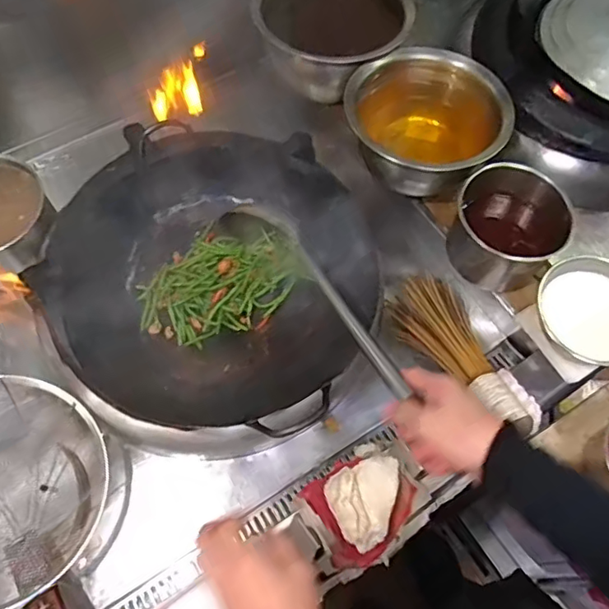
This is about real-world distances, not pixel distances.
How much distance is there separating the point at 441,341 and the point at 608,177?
457 millimetres

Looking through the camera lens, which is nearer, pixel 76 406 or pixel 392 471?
pixel 392 471

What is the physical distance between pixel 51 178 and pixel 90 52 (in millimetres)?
419

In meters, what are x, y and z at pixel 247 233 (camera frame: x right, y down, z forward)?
(-0.090, -0.112, 0.865)

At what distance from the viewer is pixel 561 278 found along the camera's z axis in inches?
34.52

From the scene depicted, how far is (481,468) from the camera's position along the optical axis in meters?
0.486

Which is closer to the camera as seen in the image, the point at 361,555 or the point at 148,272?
the point at 361,555

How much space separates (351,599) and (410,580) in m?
0.151

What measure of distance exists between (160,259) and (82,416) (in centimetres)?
25.3

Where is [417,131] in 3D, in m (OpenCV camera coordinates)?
(0.201, -0.307, 0.960)

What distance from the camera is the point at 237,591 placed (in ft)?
1.689

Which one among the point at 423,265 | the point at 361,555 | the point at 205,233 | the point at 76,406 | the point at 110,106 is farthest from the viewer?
the point at 110,106

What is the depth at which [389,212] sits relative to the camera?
3.431ft

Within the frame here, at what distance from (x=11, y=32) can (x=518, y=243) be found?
1.100 metres

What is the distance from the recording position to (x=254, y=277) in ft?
2.766

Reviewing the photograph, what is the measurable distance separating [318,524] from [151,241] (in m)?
0.480

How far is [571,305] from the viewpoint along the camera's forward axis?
88.2 centimetres

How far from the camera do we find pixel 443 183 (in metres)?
0.960

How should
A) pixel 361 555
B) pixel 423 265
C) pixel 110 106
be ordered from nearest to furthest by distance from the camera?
pixel 361 555 < pixel 423 265 < pixel 110 106

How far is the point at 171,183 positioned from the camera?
0.861 meters

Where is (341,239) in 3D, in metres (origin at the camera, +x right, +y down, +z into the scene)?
(0.053, -0.092, 0.766)

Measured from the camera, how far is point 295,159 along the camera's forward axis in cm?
85.0
